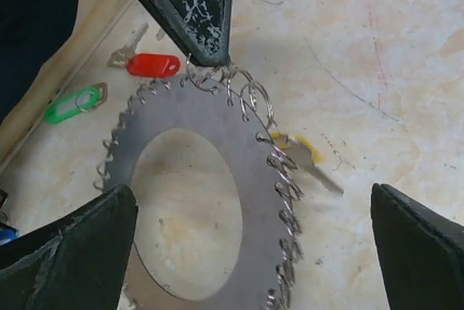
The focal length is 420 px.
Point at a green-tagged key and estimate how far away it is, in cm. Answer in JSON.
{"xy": [88, 98], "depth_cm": 34.0}
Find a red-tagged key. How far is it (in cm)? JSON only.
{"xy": [145, 64], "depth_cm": 34.3}
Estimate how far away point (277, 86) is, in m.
0.30
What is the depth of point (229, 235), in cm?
24.8
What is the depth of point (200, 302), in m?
0.20
